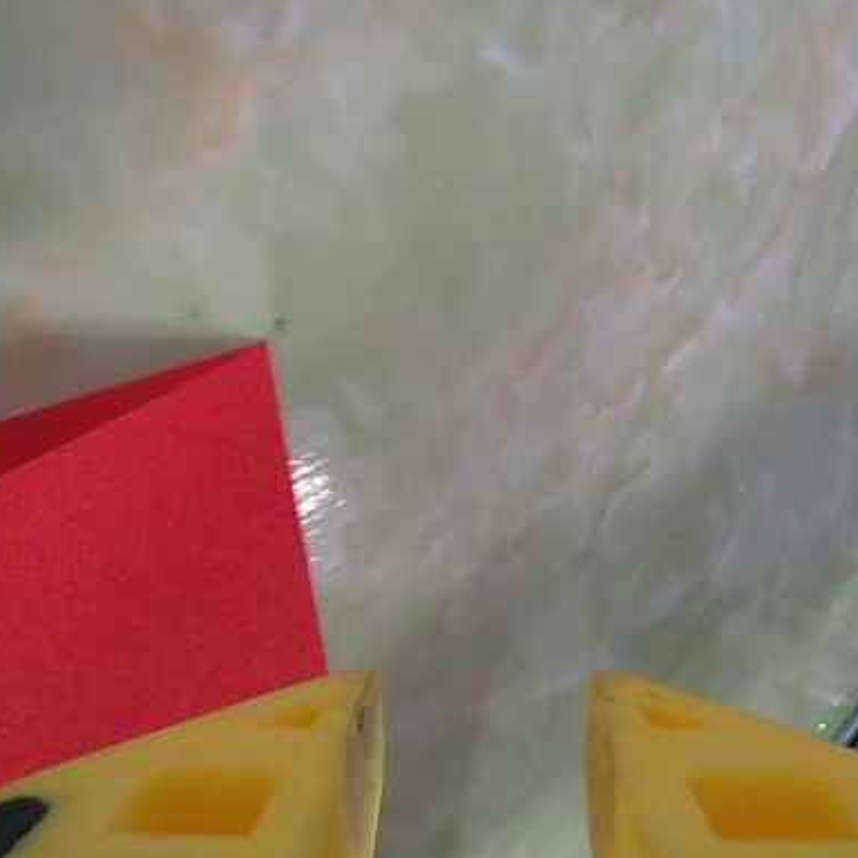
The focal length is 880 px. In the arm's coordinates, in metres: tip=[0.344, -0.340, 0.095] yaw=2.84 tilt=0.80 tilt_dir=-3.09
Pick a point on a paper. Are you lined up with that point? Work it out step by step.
Paper: pixel (27, 564)
Going straight down, the gripper lands at: (166, 470)
Error right in the picture ~ -0.025 m
Error up in the picture ~ -0.009 m
Picture right, in the arm's axes = (cos(yaw), sin(yaw)) = (cos(2.84), sin(2.84)) = (-0.955, 0.297)
Picture up, in the arm's axes = (-sin(yaw), cos(yaw)) = (-0.297, -0.955)
Move = error right * picture right + error up * picture up = -0.025 * (-0.955, 0.297) + (-0.009) * (-0.297, -0.955) = (0.027, 0.001) m
Target = tip + move = (0.344, -0.340) + (0.027, 0.001) = (0.371, -0.339) m
Length of the move = sqrt(0.027**2 + 0.001**2) = 0.027 m
Lined up (within 0.02 m)? 0.027 >= 0.02, so no
